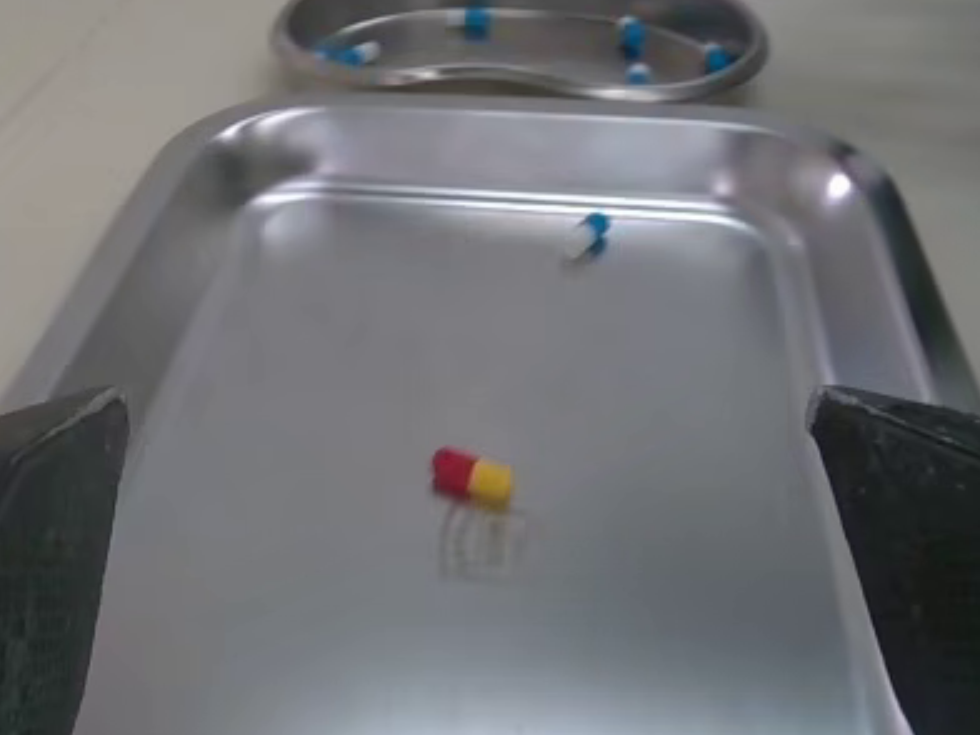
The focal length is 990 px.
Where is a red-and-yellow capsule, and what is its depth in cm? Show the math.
Location: (466, 476)
Edges: (432, 466), (511, 492)
Size in pixels = √((511 − 432)² + (492 − 466)²) = 83 px
True size ≈ 1.9 cm
Depth = focal length × true size / size in pixels = 990 × 1.9 / 83 = 22.7 cm
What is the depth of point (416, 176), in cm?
32.7
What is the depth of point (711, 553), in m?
0.210
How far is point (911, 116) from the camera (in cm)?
34.5
